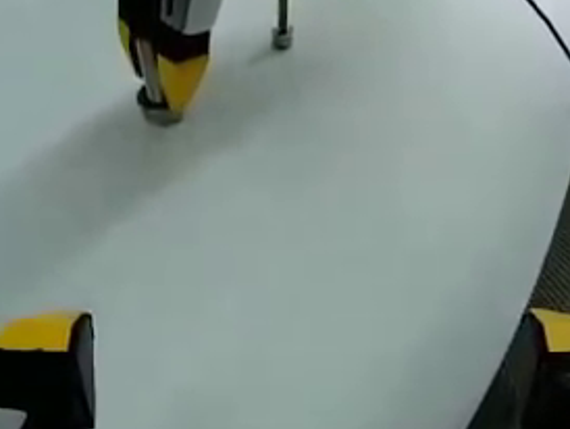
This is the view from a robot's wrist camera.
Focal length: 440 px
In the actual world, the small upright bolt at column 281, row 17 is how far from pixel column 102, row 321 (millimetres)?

about 263 millimetres

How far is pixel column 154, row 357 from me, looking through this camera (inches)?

about 8.0 inches

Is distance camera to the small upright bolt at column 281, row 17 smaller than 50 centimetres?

yes

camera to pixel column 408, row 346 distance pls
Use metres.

about 0.209 metres

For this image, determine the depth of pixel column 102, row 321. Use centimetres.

about 21.2 centimetres

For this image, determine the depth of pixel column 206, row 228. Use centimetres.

about 24.8 centimetres

